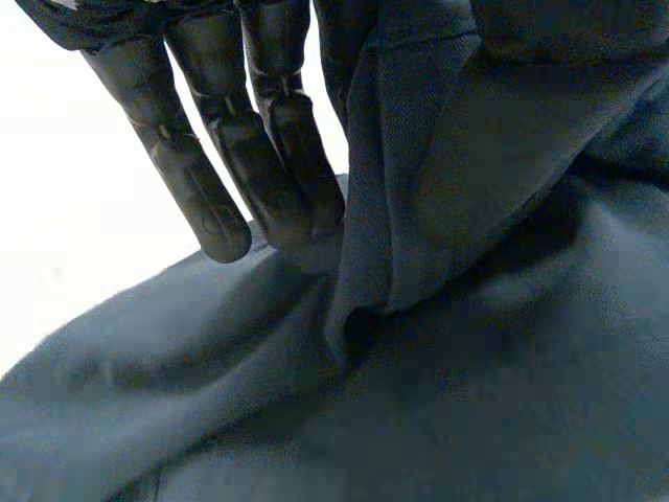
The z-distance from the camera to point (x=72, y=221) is fifty-seven centimetres.
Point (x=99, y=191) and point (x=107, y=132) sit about ten centimetres from each other.
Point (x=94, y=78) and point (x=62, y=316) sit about thirty-six centimetres from each other.
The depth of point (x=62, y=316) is fifty-four centimetres.
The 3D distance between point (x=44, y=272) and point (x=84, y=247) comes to six centimetres.
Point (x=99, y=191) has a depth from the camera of sixty centimetres.
